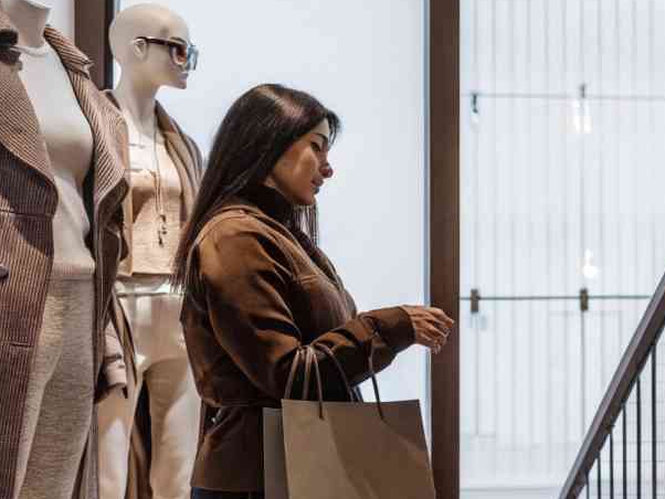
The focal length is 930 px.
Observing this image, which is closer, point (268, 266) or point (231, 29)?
point (268, 266)

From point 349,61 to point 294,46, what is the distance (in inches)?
6.8

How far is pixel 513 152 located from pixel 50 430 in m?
3.81

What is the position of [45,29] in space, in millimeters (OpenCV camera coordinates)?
(-517, -397, 1691)

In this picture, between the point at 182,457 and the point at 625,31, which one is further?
the point at 625,31

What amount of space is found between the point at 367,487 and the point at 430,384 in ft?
4.41

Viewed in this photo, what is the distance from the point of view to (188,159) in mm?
2278

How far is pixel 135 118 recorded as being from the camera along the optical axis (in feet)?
7.31

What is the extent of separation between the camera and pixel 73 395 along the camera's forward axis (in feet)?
5.12

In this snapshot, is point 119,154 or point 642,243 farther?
point 642,243

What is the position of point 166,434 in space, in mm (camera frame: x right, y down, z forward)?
(-397, 441, 2200)

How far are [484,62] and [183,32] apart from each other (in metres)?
3.06

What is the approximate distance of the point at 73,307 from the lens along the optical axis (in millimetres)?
1543

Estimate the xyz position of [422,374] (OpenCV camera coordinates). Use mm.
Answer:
(274, 383, 2840)

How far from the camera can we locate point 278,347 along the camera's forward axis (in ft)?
4.74

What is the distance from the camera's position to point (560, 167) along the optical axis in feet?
16.4

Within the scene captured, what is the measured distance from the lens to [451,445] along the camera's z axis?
2.74 meters

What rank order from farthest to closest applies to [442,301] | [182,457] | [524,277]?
1. [524,277]
2. [442,301]
3. [182,457]

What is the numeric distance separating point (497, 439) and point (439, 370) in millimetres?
2239

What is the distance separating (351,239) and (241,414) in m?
1.38

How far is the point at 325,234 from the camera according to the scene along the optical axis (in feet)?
9.35

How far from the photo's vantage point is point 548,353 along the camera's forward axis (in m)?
4.86

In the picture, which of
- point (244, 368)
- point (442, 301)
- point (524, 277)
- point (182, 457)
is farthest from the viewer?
point (524, 277)
